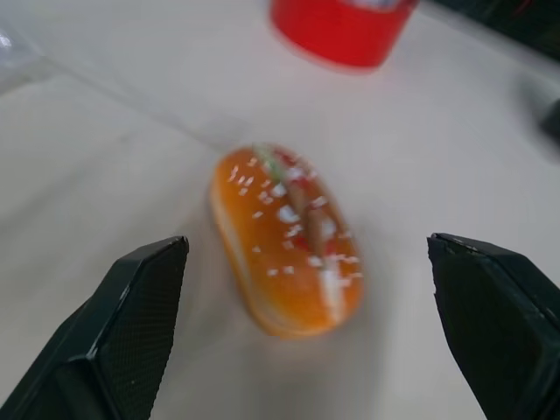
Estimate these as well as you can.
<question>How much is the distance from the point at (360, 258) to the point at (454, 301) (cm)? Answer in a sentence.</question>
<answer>distance from the point at (360, 258) to the point at (454, 301) is roughly 6.5 centimetres</answer>
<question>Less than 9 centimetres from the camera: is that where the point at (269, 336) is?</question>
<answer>No.</answer>
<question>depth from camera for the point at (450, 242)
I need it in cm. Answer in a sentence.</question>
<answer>The estimated depth of the point at (450, 242) from the camera is 8.9 centimetres.</answer>
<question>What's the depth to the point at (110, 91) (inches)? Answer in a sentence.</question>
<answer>In this image, the depth of the point at (110, 91) is roughly 7.5 inches.</answer>
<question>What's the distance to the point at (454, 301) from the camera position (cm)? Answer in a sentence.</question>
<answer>The distance between the lens and the point at (454, 301) is 8.2 centimetres.</answer>
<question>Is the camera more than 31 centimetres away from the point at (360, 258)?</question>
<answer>No.</answer>
